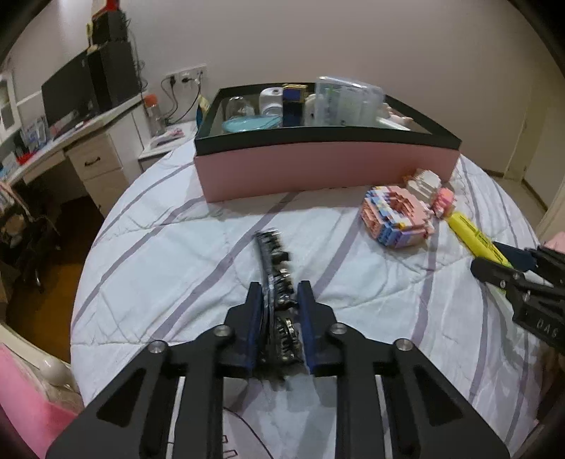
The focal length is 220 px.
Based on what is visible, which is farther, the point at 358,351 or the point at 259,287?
the point at 259,287

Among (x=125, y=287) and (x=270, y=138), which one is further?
(x=270, y=138)

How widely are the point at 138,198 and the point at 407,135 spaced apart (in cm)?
26.5

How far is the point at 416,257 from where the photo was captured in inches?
5.29

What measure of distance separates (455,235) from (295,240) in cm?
14.7

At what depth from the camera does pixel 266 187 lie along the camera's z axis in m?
0.179

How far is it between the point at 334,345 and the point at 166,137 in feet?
3.905

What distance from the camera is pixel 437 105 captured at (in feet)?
3.747

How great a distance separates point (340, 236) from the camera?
0.490 ft

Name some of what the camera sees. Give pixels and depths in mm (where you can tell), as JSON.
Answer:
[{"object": "desk", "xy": [70, 152]}, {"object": "white striped quilt", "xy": [169, 254], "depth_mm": 140}]

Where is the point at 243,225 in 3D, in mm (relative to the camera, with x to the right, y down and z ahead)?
(-25, -6, 159)

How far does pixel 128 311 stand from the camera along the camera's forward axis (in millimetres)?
108

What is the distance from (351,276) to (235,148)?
0.395 feet

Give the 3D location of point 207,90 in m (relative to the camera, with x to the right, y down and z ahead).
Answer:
(-0.411, -0.832, 1.024)

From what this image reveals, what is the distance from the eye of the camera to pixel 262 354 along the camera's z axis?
0.308 feet

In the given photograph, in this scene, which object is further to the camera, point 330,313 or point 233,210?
point 233,210

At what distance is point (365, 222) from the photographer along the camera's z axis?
15.4 cm

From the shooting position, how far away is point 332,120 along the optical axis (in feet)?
0.534
